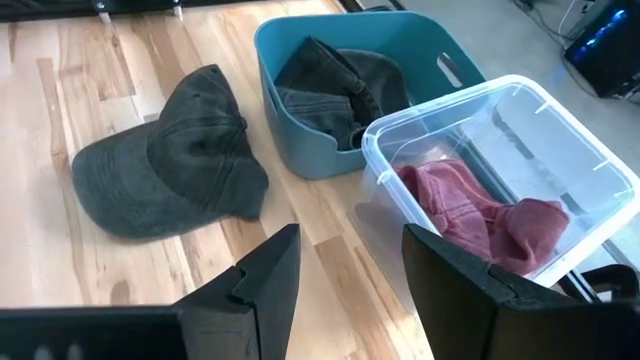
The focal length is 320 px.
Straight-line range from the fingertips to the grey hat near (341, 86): 39.1 cm.
